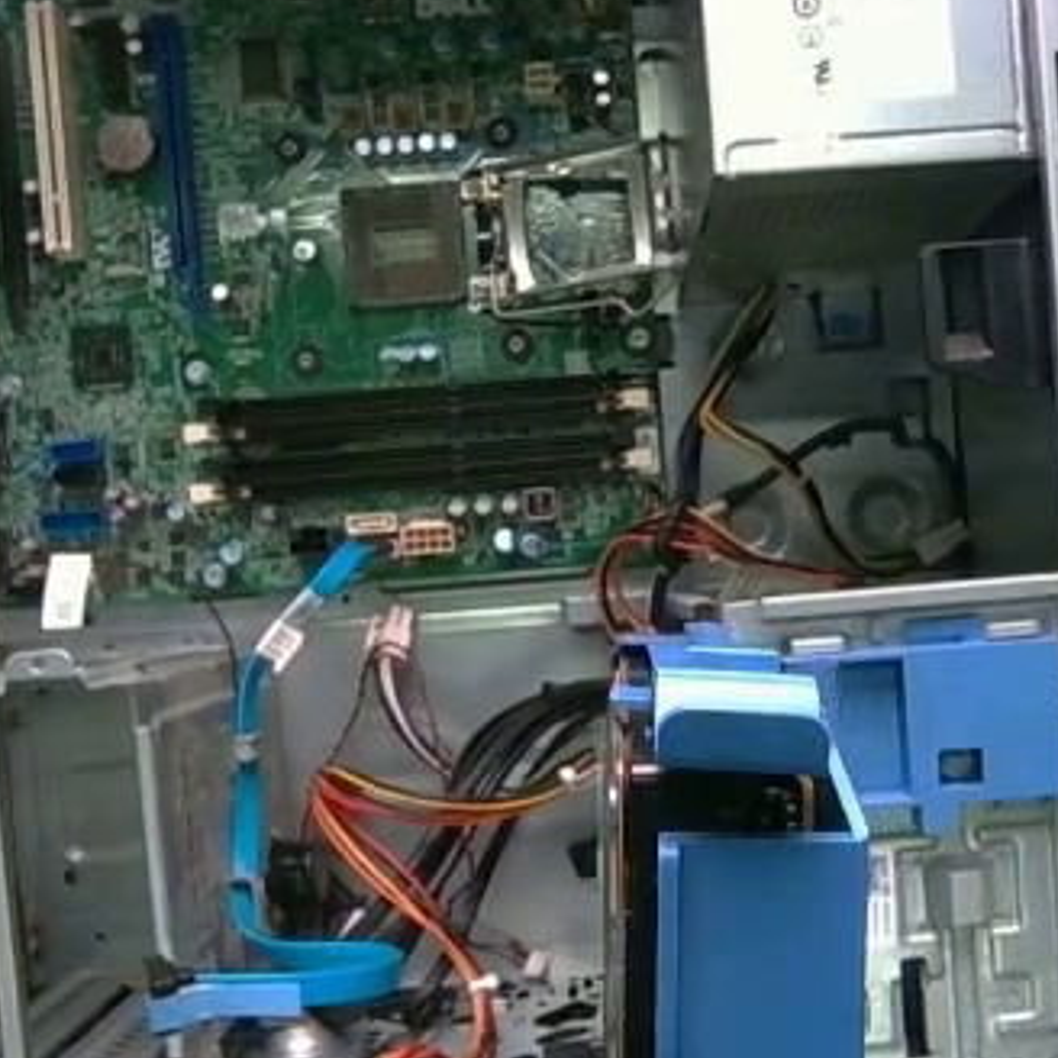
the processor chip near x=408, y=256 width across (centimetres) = 4
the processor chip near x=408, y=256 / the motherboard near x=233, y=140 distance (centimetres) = 7
